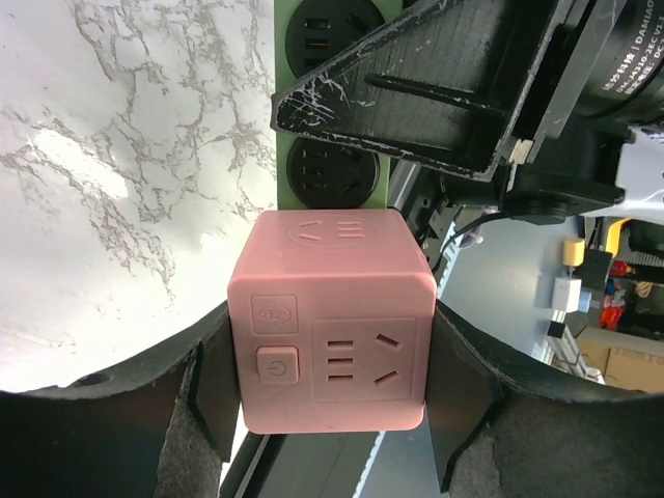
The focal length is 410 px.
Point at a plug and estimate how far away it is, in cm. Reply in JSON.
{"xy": [332, 316], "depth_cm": 11.4}
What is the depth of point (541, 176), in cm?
30.7
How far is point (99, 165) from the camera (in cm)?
19.9
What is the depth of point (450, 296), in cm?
46.0
